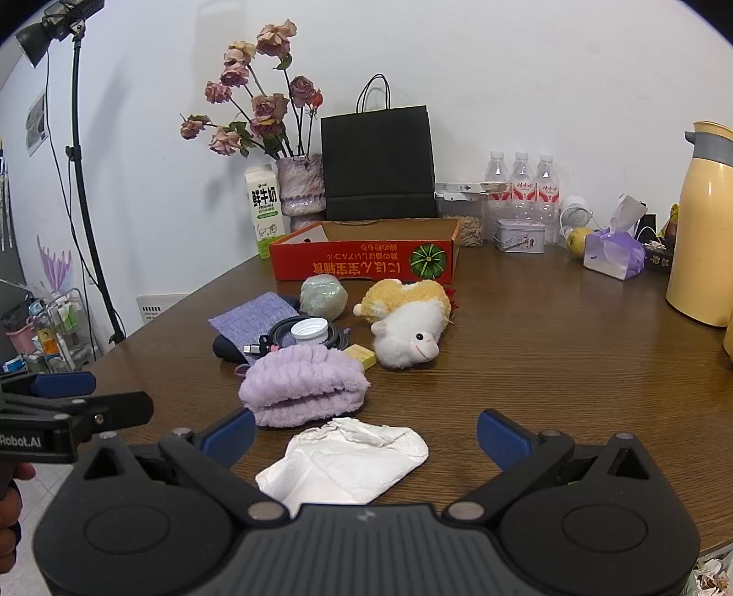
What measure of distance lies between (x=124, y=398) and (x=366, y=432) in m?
0.160

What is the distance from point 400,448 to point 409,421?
0.041m

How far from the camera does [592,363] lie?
300mm

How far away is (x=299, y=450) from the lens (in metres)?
0.231

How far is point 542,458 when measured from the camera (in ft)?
0.237

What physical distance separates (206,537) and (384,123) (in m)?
0.780

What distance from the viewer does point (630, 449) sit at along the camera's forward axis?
68 mm

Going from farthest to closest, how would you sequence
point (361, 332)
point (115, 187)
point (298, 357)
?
point (115, 187) > point (361, 332) > point (298, 357)

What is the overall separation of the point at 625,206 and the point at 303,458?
669 millimetres

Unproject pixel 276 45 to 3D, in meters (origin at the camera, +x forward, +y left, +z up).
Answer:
(0.446, 0.169, 0.527)

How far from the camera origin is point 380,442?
0.754ft

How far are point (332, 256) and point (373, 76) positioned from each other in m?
0.537

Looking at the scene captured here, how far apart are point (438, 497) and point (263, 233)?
745 millimetres

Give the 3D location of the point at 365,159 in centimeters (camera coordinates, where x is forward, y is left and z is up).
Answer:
(69.9, 0.6, 38.6)

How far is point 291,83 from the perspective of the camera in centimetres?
57.5

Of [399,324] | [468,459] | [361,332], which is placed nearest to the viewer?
[468,459]

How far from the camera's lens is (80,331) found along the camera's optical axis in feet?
4.671

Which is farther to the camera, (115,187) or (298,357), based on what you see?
(115,187)

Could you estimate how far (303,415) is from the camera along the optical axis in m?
0.259

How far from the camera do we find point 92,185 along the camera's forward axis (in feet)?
3.366

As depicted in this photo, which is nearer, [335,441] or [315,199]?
[335,441]

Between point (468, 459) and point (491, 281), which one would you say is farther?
point (491, 281)

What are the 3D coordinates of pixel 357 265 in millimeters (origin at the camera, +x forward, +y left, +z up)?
(561, 17, 109)
